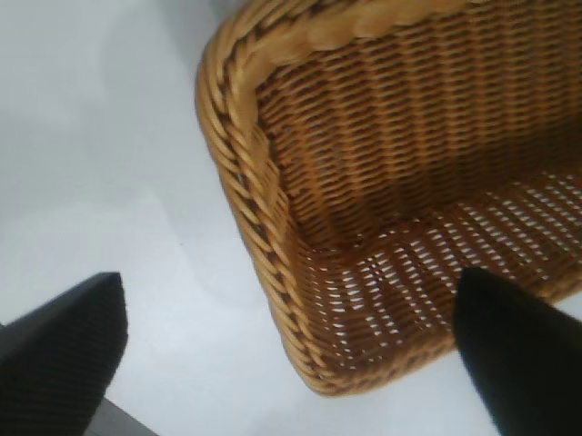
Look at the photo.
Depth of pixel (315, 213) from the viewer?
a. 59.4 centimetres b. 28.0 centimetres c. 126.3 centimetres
b
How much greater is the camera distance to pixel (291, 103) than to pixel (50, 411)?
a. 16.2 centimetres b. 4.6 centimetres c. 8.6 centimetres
a
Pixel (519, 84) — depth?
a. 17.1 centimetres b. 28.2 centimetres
b
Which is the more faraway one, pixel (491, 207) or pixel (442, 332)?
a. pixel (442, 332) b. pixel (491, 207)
b
